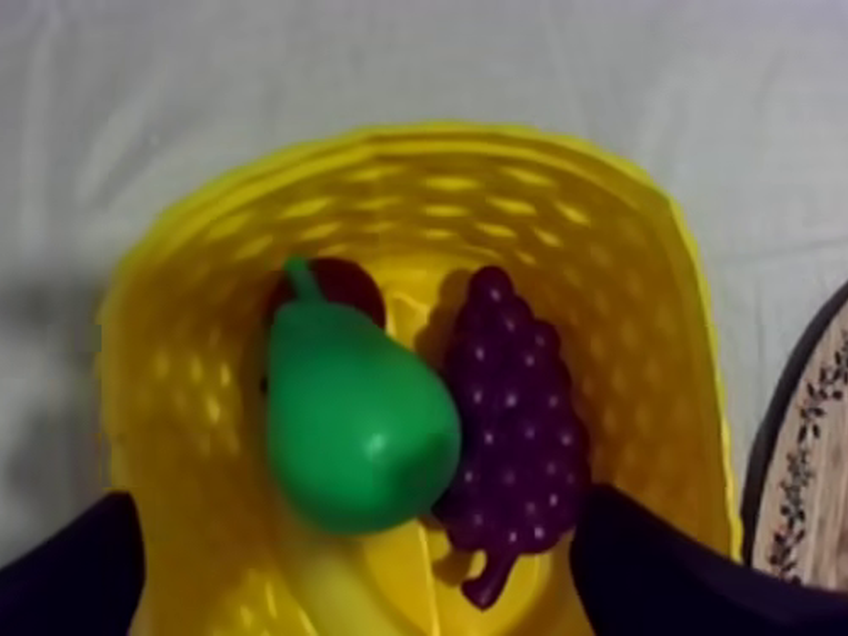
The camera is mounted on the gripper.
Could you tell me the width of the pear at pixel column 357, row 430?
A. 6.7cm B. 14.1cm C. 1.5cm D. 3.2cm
A. 6.7cm
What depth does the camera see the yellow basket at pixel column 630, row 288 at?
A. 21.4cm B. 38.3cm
A. 21.4cm
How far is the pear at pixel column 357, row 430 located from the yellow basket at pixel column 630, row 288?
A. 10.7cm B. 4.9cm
A. 10.7cm
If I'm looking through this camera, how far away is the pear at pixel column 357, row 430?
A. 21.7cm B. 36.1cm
A. 21.7cm
